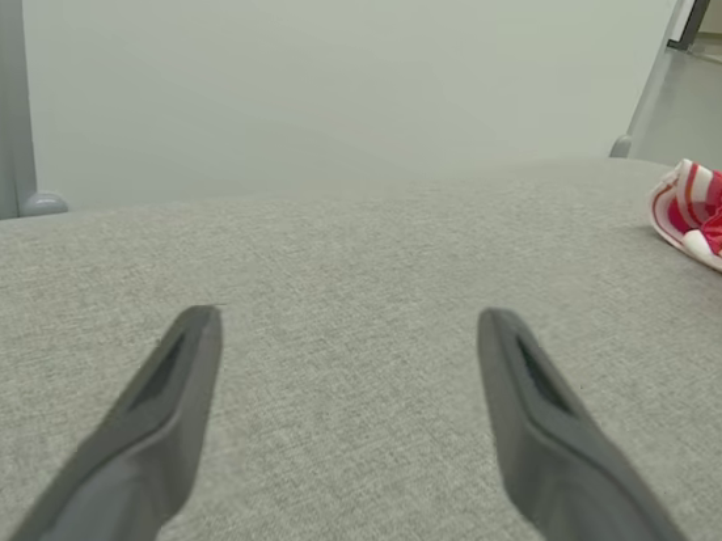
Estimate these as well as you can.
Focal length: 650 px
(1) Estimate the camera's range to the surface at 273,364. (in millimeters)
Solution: 213
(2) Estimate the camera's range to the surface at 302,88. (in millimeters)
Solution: 697
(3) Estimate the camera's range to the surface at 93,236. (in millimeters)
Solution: 283
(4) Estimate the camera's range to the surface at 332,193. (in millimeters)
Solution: 384
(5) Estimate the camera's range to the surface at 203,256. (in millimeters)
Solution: 276
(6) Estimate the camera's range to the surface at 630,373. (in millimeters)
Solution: 248
